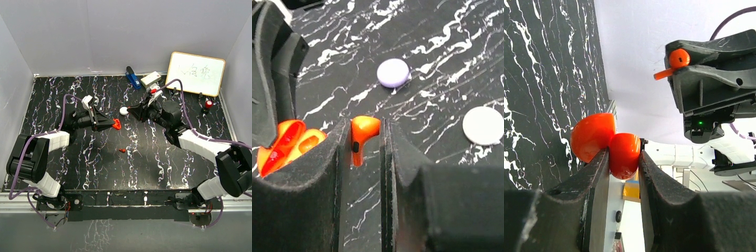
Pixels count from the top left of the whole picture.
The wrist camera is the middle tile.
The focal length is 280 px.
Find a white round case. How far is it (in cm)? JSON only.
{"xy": [483, 126], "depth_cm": 34.4}
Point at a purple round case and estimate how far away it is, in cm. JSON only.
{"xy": [393, 72], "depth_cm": 42.2}
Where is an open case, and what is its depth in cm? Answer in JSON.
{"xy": [290, 143], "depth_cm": 19.9}
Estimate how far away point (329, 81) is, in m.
0.473
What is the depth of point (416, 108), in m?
0.399
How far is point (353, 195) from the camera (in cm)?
34.7
